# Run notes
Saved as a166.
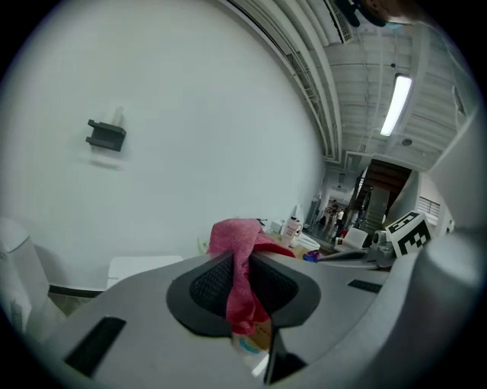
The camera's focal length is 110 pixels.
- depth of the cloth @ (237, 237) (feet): 0.4
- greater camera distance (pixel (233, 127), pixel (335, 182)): pixel (335, 182)
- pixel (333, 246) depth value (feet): 6.6
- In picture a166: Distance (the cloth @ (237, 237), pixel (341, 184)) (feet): 17.7
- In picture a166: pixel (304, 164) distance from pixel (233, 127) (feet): 5.1
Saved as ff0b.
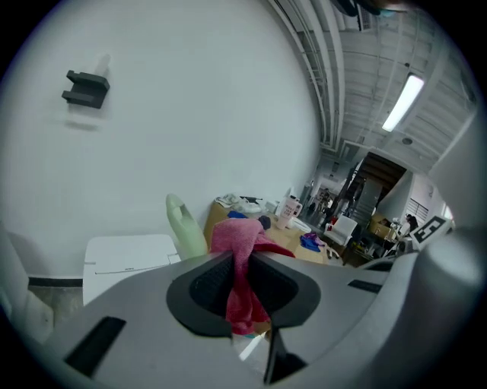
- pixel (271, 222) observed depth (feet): 2.9
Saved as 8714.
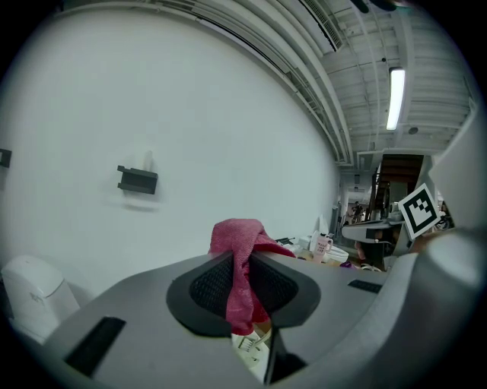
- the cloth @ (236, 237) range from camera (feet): 0.4
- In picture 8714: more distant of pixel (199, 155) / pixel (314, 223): pixel (314, 223)
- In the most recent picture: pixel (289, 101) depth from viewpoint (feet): 3.7
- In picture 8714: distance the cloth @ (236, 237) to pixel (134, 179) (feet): 1.7
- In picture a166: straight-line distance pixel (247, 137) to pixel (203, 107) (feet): 1.3
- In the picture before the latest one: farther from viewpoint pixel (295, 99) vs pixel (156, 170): pixel (295, 99)
